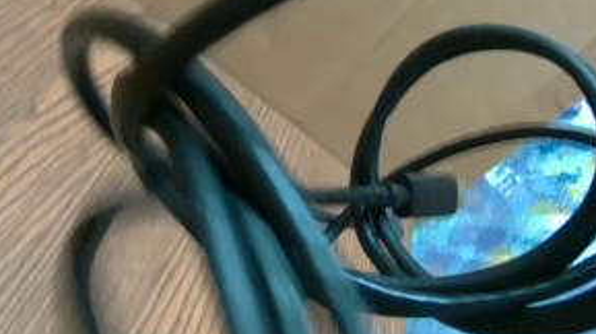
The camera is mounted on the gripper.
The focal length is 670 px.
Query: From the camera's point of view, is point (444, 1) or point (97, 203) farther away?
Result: point (444, 1)
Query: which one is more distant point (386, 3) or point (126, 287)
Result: point (386, 3)
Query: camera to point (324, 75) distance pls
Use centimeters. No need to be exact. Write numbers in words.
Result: seventy-nine centimetres
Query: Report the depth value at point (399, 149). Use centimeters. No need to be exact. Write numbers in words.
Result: eighty-three centimetres
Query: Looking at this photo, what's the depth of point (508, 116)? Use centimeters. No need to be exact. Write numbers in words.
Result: seventy-seven centimetres
